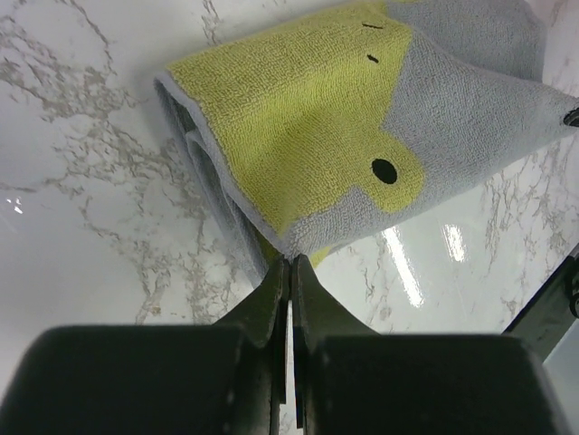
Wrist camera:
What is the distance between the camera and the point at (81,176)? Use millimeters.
156mm
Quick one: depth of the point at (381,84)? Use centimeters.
18.9cm
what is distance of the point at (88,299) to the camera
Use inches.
6.7in
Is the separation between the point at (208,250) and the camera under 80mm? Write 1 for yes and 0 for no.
0
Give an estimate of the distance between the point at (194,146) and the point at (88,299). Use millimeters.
90mm
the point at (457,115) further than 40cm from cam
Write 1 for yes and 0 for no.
0
